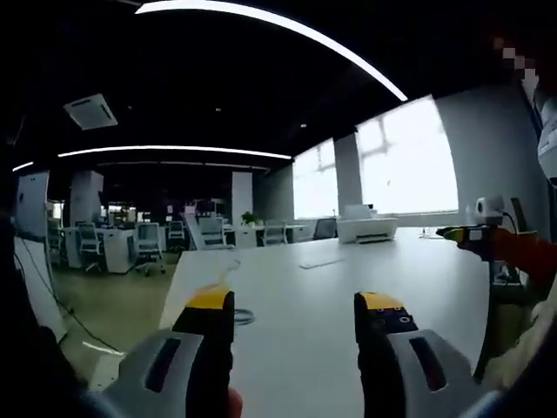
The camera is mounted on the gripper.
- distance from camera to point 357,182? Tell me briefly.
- The range from the camera to point 357,182 is 3249 millimeters.
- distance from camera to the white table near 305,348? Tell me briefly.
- The range from the camera to the white table near 305,348 is 194 millimeters.
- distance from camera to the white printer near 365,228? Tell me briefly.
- The range from the camera to the white printer near 365,228 is 1177 millimeters.
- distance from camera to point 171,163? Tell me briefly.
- The range from the camera to point 171,163 is 4327 millimeters.
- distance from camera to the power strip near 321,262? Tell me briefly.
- The range from the camera to the power strip near 321,262 is 705 millimeters.
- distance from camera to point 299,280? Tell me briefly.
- The range from the camera to point 299,280 is 504 millimeters.
